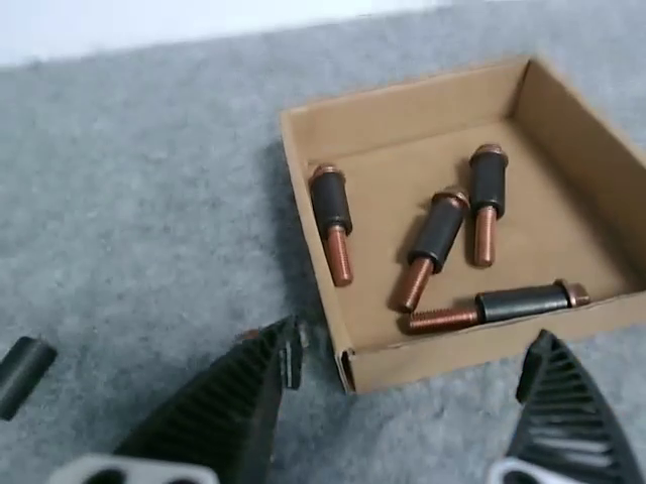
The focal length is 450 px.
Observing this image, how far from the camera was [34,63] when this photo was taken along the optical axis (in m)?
0.415

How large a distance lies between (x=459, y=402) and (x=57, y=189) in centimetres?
27.3

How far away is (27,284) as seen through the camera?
0.245m

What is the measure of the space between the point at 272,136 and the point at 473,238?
0.498ft

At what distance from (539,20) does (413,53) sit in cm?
10.9

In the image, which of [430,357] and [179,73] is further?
[179,73]

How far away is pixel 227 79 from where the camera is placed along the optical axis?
0.359 meters

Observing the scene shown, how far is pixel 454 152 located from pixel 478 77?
44mm

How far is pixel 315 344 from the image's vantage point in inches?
8.08

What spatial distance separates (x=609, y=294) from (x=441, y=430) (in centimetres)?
9.9

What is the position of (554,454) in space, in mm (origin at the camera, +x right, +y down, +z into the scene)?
(37, 36, 78)

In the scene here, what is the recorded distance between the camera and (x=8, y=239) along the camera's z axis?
0.884 ft

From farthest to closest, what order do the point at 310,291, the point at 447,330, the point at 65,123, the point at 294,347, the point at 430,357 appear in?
the point at 65,123
the point at 310,291
the point at 447,330
the point at 430,357
the point at 294,347

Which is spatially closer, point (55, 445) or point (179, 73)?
point (55, 445)

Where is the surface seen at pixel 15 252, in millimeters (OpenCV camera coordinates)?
(-183, 6, 262)

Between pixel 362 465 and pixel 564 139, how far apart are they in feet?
0.645

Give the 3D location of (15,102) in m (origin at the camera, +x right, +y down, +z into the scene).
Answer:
(-0.261, -0.115, 0.372)

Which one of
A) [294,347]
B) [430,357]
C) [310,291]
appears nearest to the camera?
[294,347]

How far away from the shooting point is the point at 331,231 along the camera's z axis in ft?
0.754

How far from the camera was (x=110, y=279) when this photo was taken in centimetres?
24.1

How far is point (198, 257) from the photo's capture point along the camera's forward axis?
0.245 metres

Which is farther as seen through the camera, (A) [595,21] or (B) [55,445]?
(A) [595,21]

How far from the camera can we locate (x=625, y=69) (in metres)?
0.315
